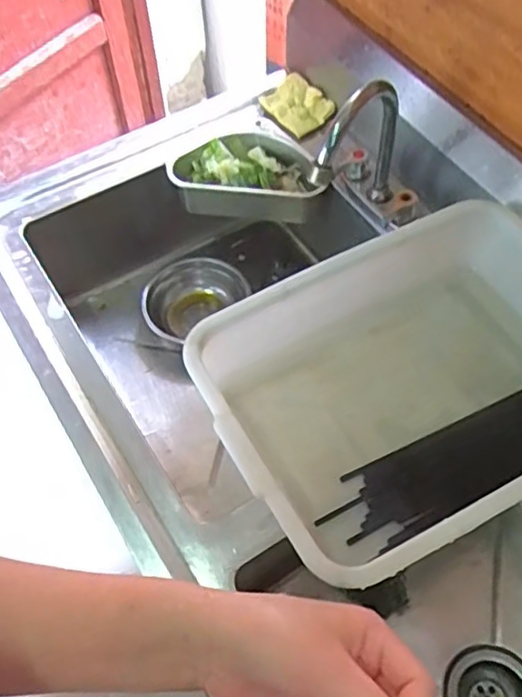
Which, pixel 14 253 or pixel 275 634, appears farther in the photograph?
pixel 14 253

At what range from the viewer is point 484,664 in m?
0.71

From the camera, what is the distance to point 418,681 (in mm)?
288

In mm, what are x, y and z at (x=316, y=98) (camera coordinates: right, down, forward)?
(79, -357, 921)

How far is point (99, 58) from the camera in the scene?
1542 millimetres

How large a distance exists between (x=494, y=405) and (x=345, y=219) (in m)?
0.38

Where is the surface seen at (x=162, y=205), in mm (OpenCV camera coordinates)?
(-144, -205, 920)

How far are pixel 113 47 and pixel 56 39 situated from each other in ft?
0.52

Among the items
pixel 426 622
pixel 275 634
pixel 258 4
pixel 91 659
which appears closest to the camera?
pixel 275 634

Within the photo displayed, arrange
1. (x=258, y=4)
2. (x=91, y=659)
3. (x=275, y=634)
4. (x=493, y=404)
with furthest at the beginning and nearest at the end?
(x=258, y=4)
(x=493, y=404)
(x=91, y=659)
(x=275, y=634)

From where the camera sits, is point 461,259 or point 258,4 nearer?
point 461,259

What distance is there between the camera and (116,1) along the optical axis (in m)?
1.48

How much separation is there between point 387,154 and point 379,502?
41.5 cm

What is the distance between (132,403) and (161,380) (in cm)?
5.7

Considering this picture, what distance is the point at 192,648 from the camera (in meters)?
0.30

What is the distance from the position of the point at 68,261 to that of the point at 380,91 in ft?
1.71

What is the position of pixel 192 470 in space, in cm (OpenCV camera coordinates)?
(-9.3, 16.5, 83.6)

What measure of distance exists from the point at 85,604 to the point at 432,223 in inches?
21.22

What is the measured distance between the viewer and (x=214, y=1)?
169.8 cm

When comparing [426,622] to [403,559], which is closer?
[403,559]

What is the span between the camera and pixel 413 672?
291 mm

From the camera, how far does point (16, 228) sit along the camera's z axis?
32.78 inches

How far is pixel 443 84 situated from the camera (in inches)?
30.83
